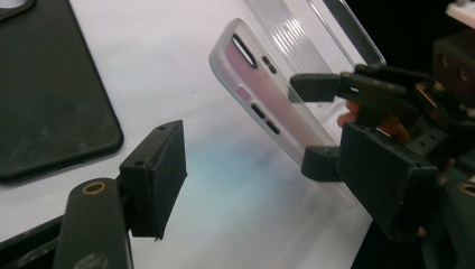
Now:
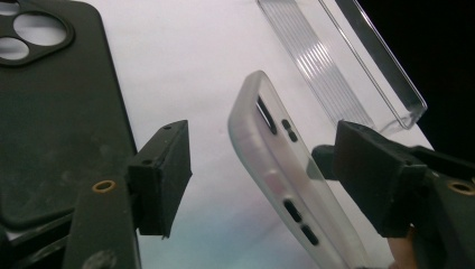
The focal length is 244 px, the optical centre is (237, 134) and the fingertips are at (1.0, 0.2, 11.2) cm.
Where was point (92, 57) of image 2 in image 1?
[57, 21]
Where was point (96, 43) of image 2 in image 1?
[60, 6]
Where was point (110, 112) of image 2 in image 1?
[82, 73]
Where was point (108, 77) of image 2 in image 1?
[76, 40]
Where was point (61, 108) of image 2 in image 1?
[31, 69]
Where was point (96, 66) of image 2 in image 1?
[63, 29]
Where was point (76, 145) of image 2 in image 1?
[52, 104]
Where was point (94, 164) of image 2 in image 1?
[72, 121]
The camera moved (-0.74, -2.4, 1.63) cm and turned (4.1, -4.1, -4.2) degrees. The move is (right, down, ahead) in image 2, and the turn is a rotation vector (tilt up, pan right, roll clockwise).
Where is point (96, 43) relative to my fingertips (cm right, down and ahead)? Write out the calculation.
In image 1: (60, 6)
Lens distortion: small
With the camera's turn undone = (60, 6) rotated by (-4.1, 4.1, 4.2) degrees = (99, 22)
Shift in y = 22 - 43 = -21 px
Pixels from centre = 22 - 134 = -112 px
Depth = (focal length × move down - pixels from centre × move ahead) / shift = (244 × (-2.4) - (-112) × 1.63) / (-21) = (-585.6 - (-182.56)) / (-21) = -403.04 / (-21) = 19.2 cm
Right of the camera ≈ -11.2 cm
Down from the camera ≈ -7.3 cm
From the fingertips = (right, down, depth) - fingertips = (-11.2, -7.3, 19.2) - (1.0, 0.2, 11.2) = (-12.2, -7.5, 8.0) cm
Would the fingertips close on that exact spot? no
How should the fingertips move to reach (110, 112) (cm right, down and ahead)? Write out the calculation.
In image 1: (82, 73)
Lens distortion: small
With the camera's turn undone = (82, 73) rotated by (-4.1, 4.1, 4.2) degrees = (112, 83)
Shift in y = 83 - 112 = -29 px
Pixels from centre = 83 - 134 = -51 px
Depth = (focal length × move down - pixels from centre × move ahead) / shift = (244 × (-2.4) - (-51) × 1.63) / (-29) = (-585.6 - (-83.13)) / (-29) = -502.47 / (-29) = 17.3 cm
Right of the camera = (x - centre x) × depth / focal length = (110 - 237) × 17.3 / 244 = -9.0 cm
Down from the camera = (y - centre y) × depth / focal length = (112 - 134) × 17.3 / 244 = -1.6 cm
From the fingertips = (right, down, depth) - fingertips = (-9.0, -1.6, 17.3) - (1.0, 0.2, 11.2) = (-10.0, -1.8, 6.1) cm
Would the fingertips close on that exact spot? no
